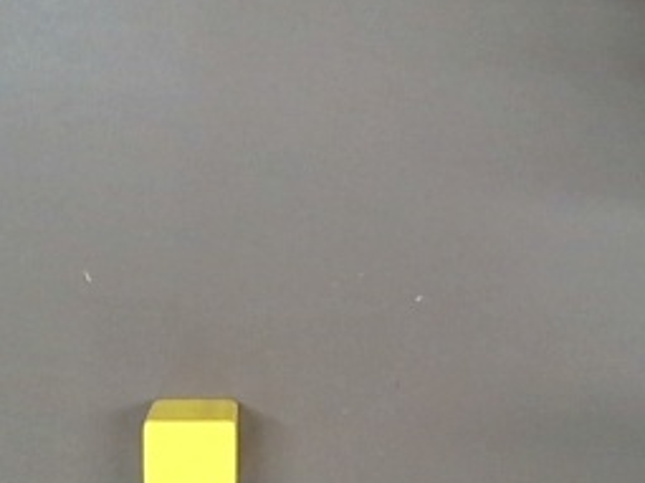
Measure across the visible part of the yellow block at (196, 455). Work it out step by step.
Physical size ≈ 4.9 cm
Endpoints: (145, 455), (236, 455)
Size in the image = 236 − 145 = 91 px
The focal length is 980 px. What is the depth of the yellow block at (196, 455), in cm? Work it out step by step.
Distance = focal length × physical size / size in the image = 980 × 4.9 / 91 = 52.8 cm
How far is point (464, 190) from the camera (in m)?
0.56
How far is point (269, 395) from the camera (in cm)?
57.4
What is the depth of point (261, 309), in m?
0.57
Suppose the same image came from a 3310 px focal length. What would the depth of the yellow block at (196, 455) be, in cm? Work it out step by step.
Distance = focal length × physical size / size in the image = 3310 × 4.9 / 91 = 178.2 cm
